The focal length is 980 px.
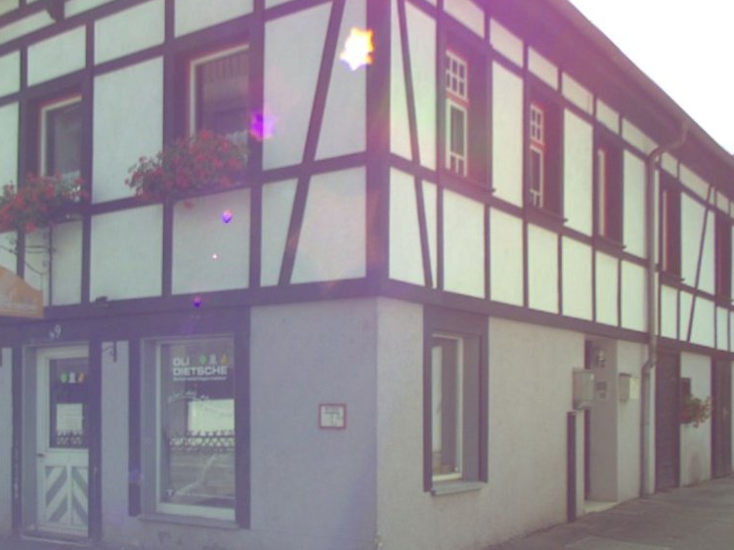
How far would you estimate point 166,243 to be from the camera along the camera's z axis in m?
8.92

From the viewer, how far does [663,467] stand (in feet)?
48.7

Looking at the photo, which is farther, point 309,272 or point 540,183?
point 540,183

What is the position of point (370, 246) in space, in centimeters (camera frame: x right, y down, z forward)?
(1, -21, 789)

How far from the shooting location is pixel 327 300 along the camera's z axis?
319 inches

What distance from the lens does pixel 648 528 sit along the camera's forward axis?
11.3 metres

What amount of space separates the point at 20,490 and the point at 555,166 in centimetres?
679

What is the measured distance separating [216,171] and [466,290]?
2556mm

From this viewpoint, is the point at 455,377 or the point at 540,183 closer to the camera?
the point at 455,377

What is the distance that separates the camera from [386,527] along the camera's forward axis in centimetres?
772

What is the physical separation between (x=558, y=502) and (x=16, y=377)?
6.07 metres

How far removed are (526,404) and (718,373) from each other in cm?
846

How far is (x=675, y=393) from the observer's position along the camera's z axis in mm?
15710

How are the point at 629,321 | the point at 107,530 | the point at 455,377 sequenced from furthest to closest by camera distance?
the point at 629,321
the point at 455,377
the point at 107,530

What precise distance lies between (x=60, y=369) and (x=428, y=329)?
448 centimetres

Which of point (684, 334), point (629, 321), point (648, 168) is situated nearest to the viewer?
point (629, 321)

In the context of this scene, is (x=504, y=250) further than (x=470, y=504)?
Yes

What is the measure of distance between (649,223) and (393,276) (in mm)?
7330

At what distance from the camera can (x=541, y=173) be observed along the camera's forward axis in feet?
37.7

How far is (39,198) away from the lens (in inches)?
367

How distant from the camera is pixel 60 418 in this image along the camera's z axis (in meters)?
10.4

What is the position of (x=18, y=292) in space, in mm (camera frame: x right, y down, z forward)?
(-3461, 135, 9367)

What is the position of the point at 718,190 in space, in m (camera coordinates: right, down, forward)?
(5.72, -1.30, 18.33)
